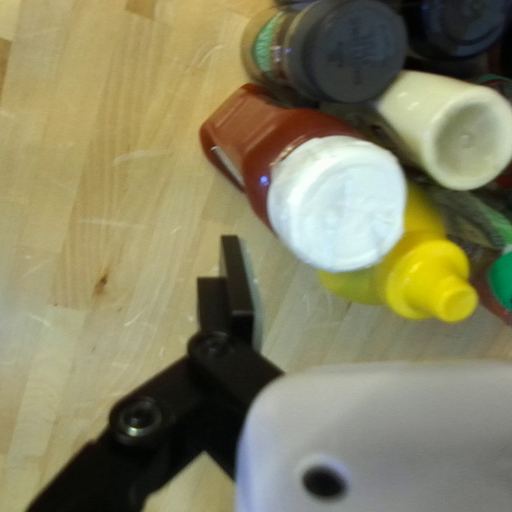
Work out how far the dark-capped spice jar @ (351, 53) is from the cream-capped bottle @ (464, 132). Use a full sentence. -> The 3D distance between the dark-capped spice jar and the cream-capped bottle comes to 5.7 centimetres.
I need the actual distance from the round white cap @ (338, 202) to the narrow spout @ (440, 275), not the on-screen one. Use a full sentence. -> The distance separating the round white cap and the narrow spout is roughly 6.4 centimetres.
